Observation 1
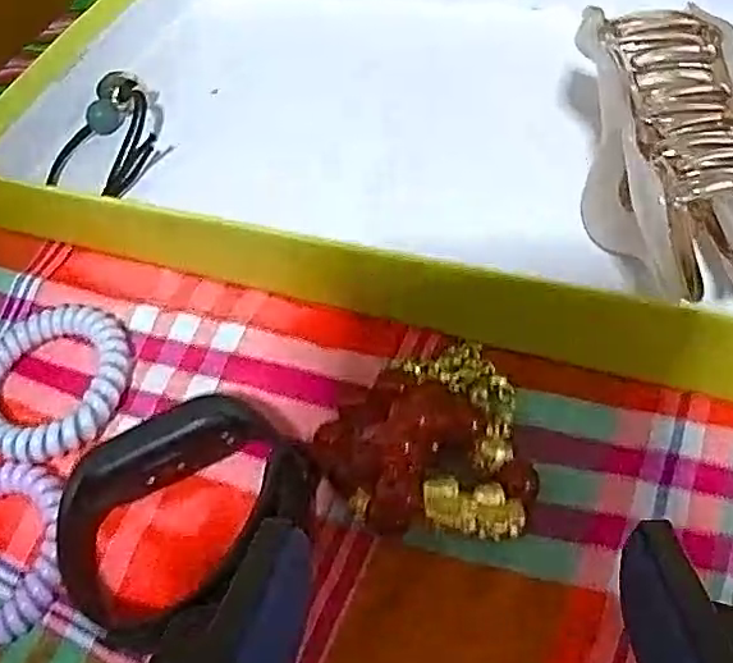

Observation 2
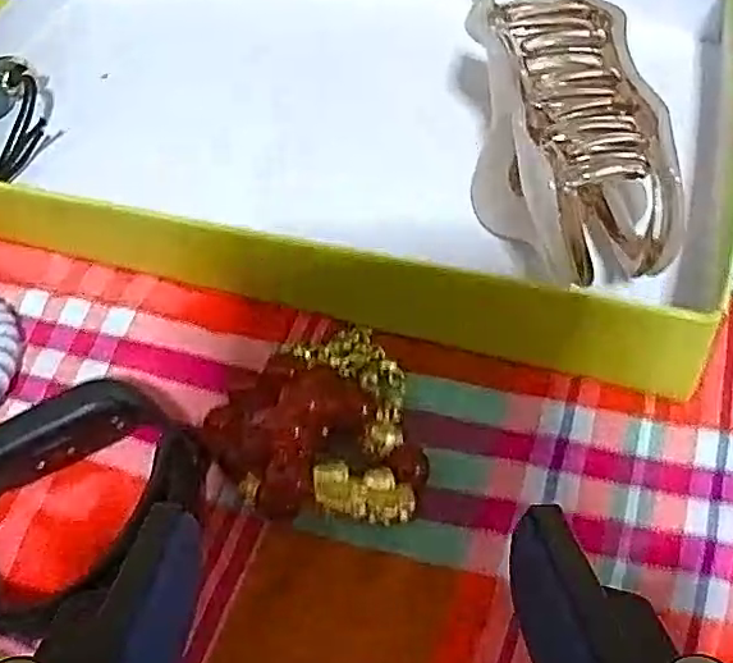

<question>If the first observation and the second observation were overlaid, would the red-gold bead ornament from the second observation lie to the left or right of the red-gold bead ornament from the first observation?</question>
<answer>Left.</answer>
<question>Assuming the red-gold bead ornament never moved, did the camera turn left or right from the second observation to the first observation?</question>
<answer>Left.</answer>
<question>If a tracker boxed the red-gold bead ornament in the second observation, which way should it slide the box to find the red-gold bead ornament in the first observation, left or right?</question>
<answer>Right.</answer>
